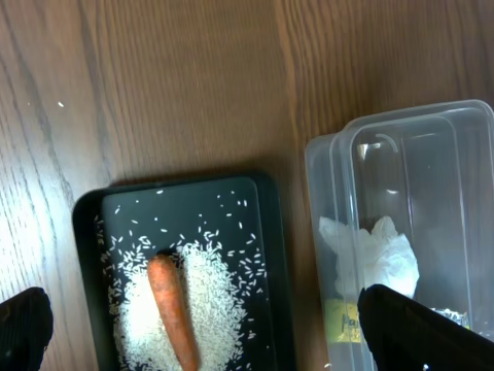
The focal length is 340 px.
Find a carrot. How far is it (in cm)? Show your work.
Pixel: (163, 277)
Edge pixels: (161, 317), (185, 310)
Span in pixels = sqrt((185 - 161)^2 + (317 - 310)^2) = 25 px
Real span ≈ 2.4 cm
Distance from the camera = focal length * real span / span in pixels = 340 * 2.4 / 25 = 32.6 cm
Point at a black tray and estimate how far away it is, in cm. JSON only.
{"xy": [187, 200], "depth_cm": 33.9}
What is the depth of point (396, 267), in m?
0.345
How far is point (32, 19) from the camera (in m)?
0.309
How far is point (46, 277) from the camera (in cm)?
33.2
